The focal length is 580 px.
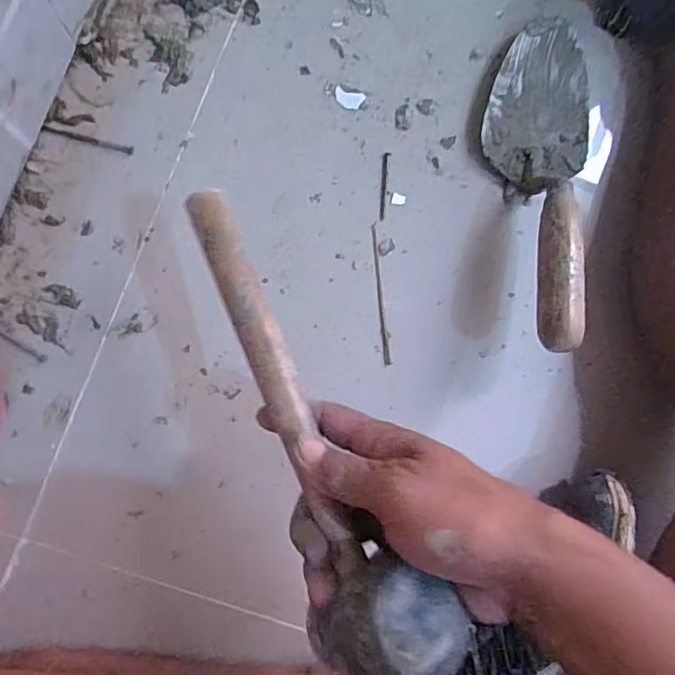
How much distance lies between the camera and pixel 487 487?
0.903 feet

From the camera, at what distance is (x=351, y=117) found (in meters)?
0.454

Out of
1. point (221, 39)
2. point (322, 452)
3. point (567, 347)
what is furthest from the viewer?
point (221, 39)

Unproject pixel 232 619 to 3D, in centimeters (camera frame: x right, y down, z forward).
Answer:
(-7.6, 20.3, 41.5)

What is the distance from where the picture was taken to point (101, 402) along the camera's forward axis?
42.5cm

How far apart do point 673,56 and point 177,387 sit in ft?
1.531

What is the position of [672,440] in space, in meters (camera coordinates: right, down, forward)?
(0.249, 0.076, 0.428)

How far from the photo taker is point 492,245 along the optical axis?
1.525 feet

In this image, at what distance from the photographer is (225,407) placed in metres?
0.434

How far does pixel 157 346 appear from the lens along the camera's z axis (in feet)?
1.411

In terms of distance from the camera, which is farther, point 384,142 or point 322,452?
point 384,142

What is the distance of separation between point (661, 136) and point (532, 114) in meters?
0.103

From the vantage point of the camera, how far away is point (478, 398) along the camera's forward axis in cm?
45.6

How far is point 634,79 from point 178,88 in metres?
0.367

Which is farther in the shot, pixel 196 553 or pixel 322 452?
pixel 196 553

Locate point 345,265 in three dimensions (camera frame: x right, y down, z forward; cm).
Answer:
(0.6, -5.6, 44.9)

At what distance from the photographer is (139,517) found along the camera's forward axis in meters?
0.425

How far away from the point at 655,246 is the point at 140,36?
0.429 m

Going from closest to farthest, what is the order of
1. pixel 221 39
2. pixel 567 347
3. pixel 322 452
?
pixel 322 452 → pixel 567 347 → pixel 221 39

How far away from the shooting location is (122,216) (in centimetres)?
43.1

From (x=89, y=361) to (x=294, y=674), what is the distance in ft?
0.870

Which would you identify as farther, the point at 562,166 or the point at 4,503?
the point at 562,166

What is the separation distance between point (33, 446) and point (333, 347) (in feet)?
0.753
